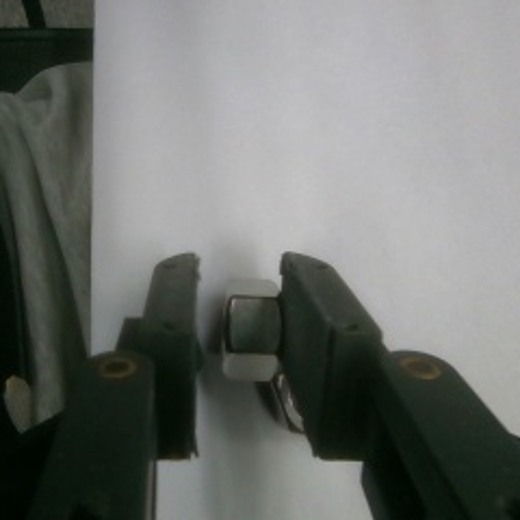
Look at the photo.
A gripper closing on the shiny hexagonal nut seen at (252, 306) needs an opening of about 1.1cm.
The shiny hexagonal nut seen at (252, 306) has a depth from the camera of 9.1cm.
